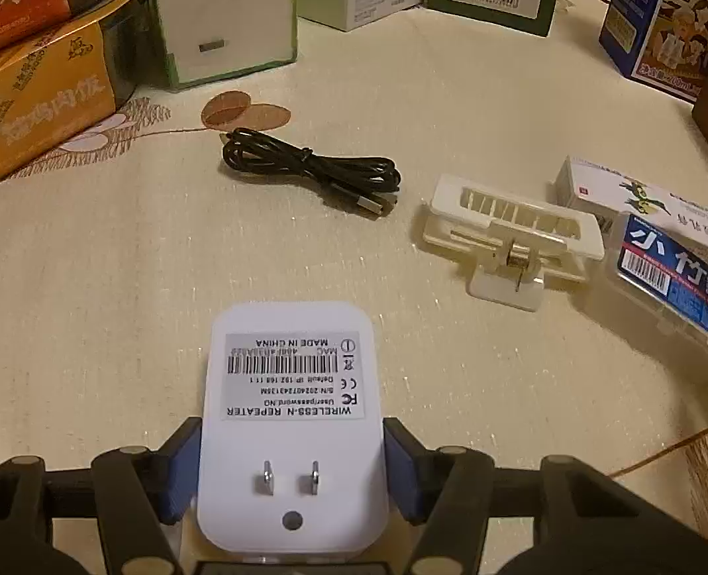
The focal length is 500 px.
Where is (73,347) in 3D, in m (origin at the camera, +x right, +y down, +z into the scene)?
(-0.122, 0.026, 0.190)

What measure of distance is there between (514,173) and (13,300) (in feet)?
0.937

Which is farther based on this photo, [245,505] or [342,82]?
[342,82]

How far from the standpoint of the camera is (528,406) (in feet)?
0.630

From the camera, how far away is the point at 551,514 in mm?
72

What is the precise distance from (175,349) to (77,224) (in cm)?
10.2

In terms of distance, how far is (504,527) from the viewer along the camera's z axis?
0.155 metres

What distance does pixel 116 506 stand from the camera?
7.1 centimetres

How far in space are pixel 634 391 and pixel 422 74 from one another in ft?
0.867

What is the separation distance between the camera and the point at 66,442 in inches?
6.48

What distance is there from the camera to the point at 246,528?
11.6cm

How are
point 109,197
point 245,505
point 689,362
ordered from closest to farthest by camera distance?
point 245,505 < point 689,362 < point 109,197

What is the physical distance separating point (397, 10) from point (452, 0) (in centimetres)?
6.1

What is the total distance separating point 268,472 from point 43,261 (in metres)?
0.178

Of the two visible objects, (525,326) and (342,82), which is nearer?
(525,326)

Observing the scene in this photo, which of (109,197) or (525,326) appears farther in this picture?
(109,197)

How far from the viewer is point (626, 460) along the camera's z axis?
0.178 m

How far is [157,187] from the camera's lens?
0.252m

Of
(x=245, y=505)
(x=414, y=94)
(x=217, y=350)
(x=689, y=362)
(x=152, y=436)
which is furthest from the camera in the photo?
(x=414, y=94)

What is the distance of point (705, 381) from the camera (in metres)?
0.201

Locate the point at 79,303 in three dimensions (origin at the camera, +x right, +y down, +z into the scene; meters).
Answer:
(-0.127, 0.006, 0.204)

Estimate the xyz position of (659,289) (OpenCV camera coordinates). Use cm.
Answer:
(14.1, -0.1, 19.7)

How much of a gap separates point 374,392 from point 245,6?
10.88 inches
